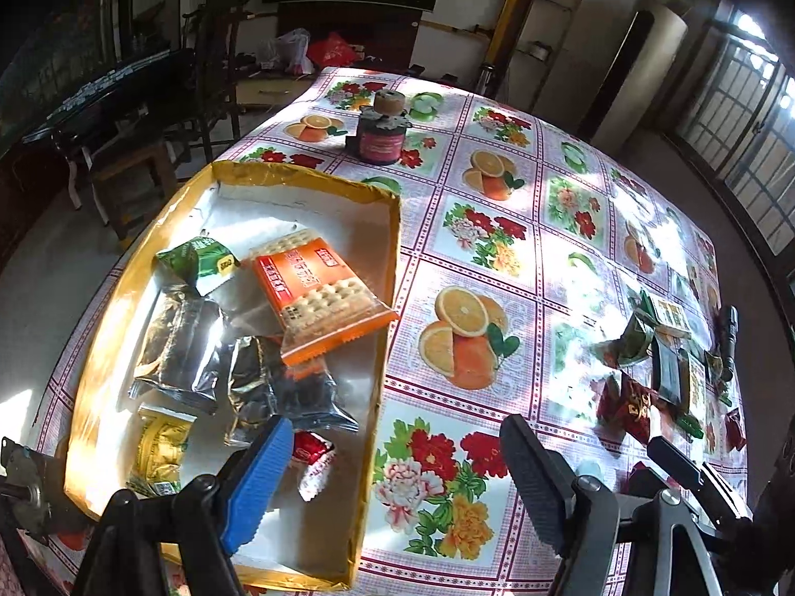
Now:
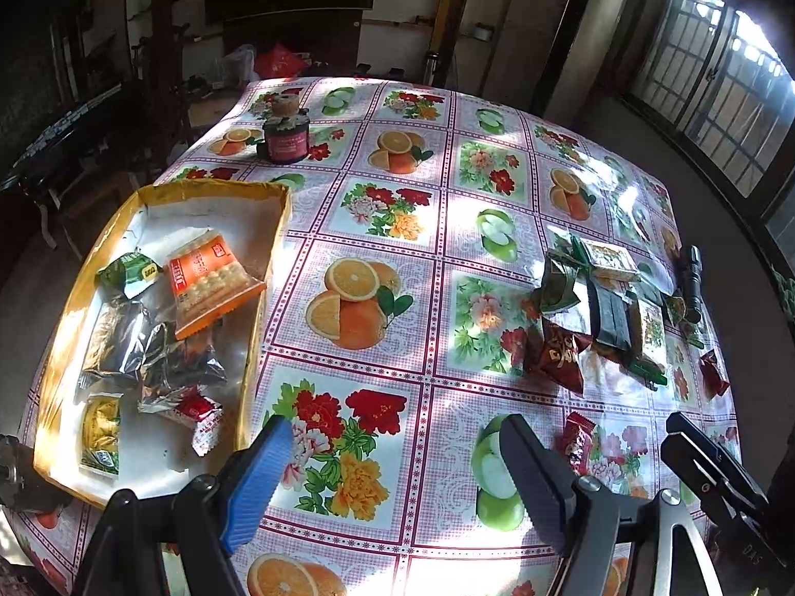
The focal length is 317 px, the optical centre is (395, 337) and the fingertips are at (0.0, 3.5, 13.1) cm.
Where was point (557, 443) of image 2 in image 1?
[622, 488]
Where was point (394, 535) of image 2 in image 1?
[493, 571]
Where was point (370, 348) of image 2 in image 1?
[483, 389]
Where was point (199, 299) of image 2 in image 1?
[316, 319]
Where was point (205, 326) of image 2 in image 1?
[322, 352]
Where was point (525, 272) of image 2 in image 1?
[606, 323]
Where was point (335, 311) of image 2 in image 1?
[448, 345]
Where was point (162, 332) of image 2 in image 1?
[254, 348]
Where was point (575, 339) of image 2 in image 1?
[649, 396]
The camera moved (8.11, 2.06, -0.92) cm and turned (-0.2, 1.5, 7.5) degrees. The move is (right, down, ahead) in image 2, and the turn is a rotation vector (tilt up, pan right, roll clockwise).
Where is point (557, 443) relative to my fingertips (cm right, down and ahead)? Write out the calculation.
Same point in image 1: (622, 488)
Lens distortion: too large to triangulate
Estimated depth ≈ 21.4 cm
Right of the camera ≈ 12.6 cm
Down from the camera ≈ 8.3 cm
From the fingertips = (right, down, depth) - fingertips = (12.6, 8.3, 21.4) - (0.0, 3.5, 13.1) = (12.6, 4.8, 8.3) cm
Is that point where the fingertips would close? no
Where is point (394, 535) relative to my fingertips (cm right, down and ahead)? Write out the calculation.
Same point in image 1: (493, 571)
Lens distortion: too large to triangulate
Estimated depth ≈ 17.1 cm
Right of the camera ≈ -0.1 cm
Down from the camera ≈ 12.4 cm
From the fingertips = (right, down, depth) - fingertips = (-0.1, 12.4, 17.1) - (0.0, 3.5, 13.1) = (-0.1, 8.9, 4.0) cm
Is that point where the fingertips would close? no
